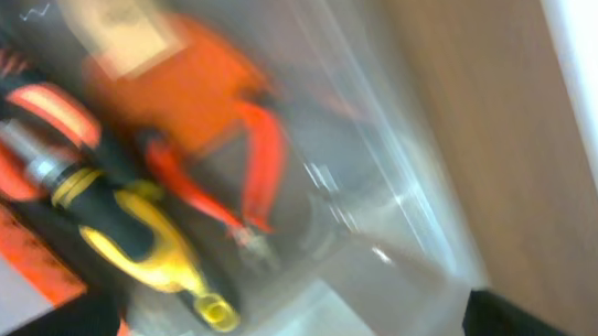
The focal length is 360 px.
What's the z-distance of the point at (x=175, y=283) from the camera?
around 21.0 cm

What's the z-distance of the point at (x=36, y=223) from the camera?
around 18.9 cm

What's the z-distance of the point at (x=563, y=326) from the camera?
around 39.8 cm

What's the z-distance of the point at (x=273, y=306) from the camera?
around 25.8 cm

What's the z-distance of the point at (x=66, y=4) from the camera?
around 18.8 cm

